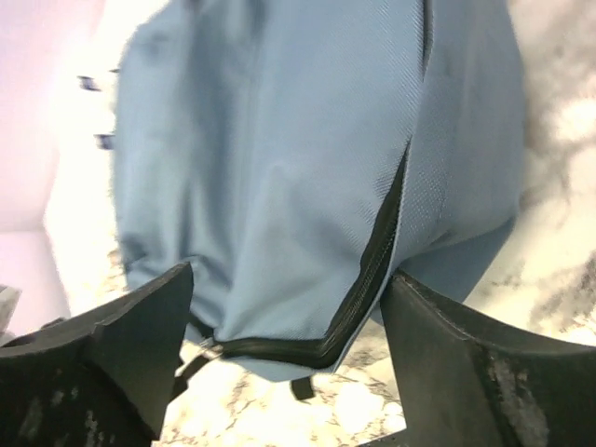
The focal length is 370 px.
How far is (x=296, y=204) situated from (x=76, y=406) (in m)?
0.16

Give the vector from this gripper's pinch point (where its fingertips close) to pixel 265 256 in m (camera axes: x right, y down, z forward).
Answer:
(-0.017, 0.000, 0.091)

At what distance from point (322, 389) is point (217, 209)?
19.9 cm

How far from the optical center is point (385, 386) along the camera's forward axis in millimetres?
300

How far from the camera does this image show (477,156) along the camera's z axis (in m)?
0.16

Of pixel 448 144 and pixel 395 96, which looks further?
pixel 395 96

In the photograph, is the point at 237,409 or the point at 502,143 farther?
the point at 237,409

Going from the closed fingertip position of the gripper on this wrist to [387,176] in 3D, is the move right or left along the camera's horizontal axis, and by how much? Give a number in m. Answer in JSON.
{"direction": "right", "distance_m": 0.049}

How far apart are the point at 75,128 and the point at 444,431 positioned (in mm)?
721

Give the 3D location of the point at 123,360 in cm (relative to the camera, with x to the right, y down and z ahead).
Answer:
(-4.4, 3.3, 8.9)

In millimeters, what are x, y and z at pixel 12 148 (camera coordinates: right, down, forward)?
(-574, -155, 717)

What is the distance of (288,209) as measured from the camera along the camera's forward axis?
8.71 inches

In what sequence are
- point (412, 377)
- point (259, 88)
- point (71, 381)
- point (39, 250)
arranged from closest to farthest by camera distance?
point (71, 381), point (412, 377), point (259, 88), point (39, 250)

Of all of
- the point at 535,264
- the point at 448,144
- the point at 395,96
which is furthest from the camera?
the point at 535,264

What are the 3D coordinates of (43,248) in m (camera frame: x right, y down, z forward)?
(-0.658, 0.056, 0.921)

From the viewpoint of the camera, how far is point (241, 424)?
17.06 inches

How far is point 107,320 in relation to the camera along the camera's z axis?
0.09 m

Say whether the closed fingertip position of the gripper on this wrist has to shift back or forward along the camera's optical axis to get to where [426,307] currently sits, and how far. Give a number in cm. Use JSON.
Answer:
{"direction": "back", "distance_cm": 5.4}

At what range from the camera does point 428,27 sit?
0.499 ft

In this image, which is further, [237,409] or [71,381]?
[237,409]

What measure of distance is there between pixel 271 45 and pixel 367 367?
265 mm

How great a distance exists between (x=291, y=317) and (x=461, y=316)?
157 millimetres

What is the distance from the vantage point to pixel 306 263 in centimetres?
22.1

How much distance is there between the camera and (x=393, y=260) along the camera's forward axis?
13.6 centimetres

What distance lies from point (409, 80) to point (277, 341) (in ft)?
0.55

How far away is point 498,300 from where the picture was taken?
23.7 cm

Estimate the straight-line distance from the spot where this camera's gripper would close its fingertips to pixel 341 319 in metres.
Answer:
0.03
